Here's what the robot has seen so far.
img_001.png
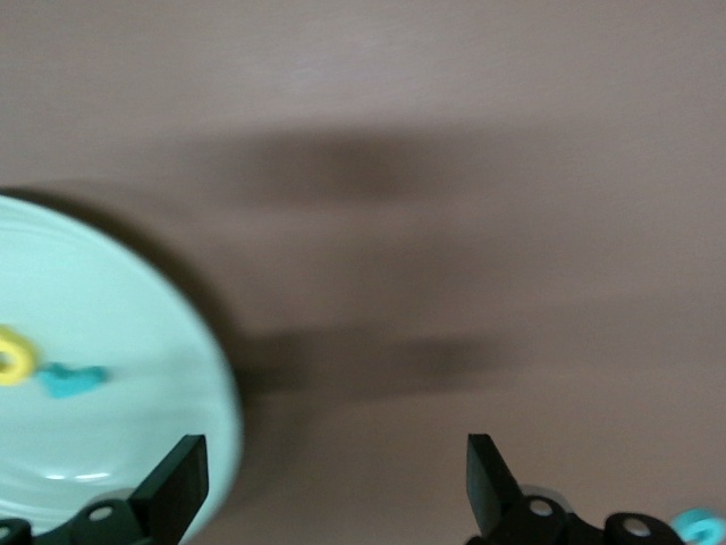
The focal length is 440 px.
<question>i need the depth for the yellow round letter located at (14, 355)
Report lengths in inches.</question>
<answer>I'd say 7.8 inches.</answer>
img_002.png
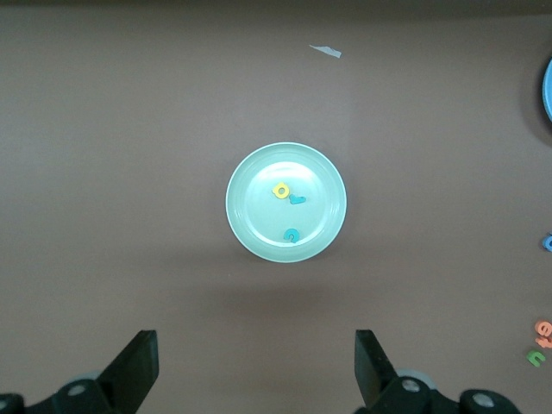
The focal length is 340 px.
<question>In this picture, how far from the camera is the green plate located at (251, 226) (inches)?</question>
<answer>I'd estimate 22.2 inches.</answer>
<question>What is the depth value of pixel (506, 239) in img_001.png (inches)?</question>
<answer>It's about 7.8 inches away.</answer>
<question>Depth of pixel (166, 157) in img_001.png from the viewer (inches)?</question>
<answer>7.1 inches, roughly.</answer>
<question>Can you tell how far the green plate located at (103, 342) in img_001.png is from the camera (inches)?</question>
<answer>Around 7.9 inches.</answer>
